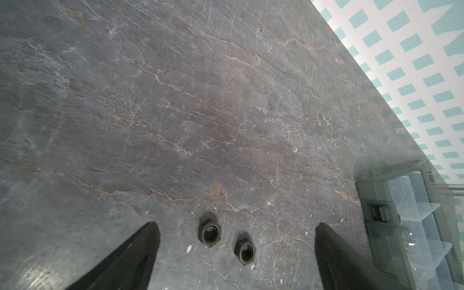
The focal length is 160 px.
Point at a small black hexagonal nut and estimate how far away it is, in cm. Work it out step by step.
Pixel: (208, 228)
Opposite edges: (200, 224), (218, 241)
Size in pixels = √((218 − 200)² + (241 − 224)²) = 25 px
Real size ≈ 2.5 cm
Distance = focal length × real size / size in pixels = 160 × 2.5 / 25 = 16.0 cm
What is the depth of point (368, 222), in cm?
29.7
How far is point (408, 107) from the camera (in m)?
0.485
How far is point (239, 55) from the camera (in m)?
0.241
